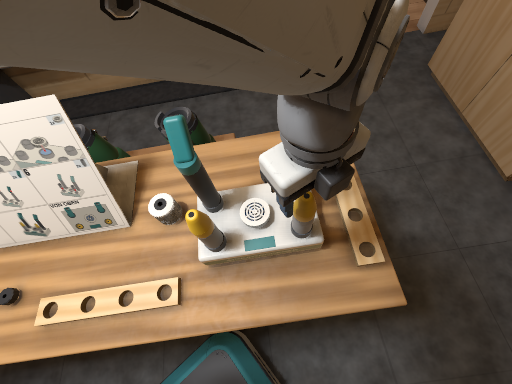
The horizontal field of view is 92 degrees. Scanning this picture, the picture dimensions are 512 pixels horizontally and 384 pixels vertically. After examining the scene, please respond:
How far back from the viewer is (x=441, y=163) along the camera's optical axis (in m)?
1.451

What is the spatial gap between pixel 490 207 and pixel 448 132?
0.512m

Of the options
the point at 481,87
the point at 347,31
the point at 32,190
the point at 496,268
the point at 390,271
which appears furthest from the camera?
the point at 481,87

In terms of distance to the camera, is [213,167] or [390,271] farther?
[213,167]

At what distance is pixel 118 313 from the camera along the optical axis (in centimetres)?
48.8

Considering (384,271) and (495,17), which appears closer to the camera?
(384,271)

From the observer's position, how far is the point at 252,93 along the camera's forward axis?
1882 mm

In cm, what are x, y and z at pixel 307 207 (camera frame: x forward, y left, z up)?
(36.1, -7.5, -2.3)

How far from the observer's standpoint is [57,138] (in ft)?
1.518

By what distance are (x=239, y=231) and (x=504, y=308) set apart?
1363mm

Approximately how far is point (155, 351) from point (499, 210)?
6.156 ft

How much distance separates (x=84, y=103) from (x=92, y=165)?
200.0 centimetres

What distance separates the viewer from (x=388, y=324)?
3.674ft

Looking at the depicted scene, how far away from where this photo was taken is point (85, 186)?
0.520 m

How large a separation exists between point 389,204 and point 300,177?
4.390 ft

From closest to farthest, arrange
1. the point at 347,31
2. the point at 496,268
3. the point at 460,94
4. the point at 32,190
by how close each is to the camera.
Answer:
the point at 347,31, the point at 32,190, the point at 496,268, the point at 460,94

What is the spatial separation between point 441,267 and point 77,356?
1.819 m

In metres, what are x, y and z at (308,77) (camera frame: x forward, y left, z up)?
(0.078, -0.017, 0.036)

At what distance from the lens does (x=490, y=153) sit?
1.355 m

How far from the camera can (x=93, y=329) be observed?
495mm

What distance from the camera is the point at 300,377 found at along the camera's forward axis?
3.500ft

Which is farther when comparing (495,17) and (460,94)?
(460,94)

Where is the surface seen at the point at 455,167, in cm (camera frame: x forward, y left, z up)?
(143.0, -115.5, 14.2)
